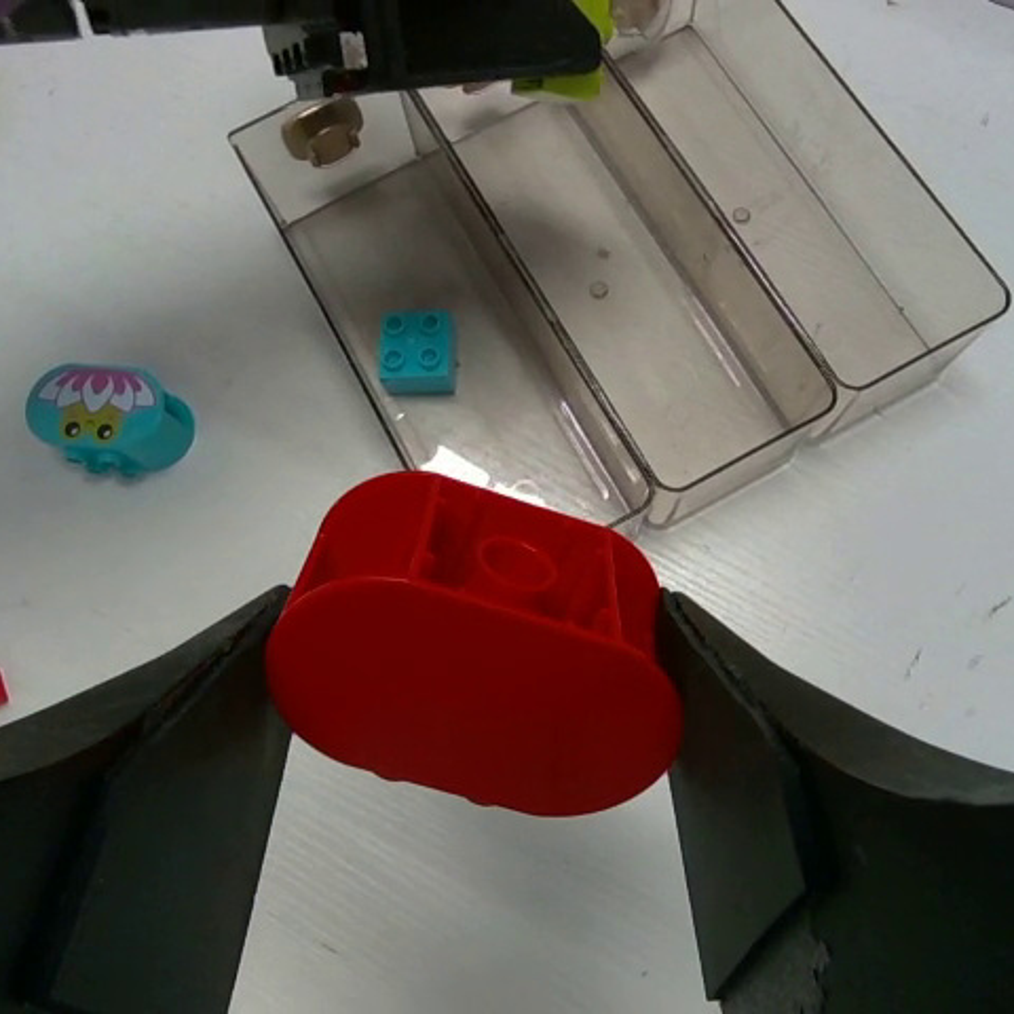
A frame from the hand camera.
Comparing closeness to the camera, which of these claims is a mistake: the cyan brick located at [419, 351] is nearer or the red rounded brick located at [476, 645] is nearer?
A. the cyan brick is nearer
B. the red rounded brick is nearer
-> A
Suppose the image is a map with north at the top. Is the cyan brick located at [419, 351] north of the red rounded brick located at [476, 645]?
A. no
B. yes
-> B
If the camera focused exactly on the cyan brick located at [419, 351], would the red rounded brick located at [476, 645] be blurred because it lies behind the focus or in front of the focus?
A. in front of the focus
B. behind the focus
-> A
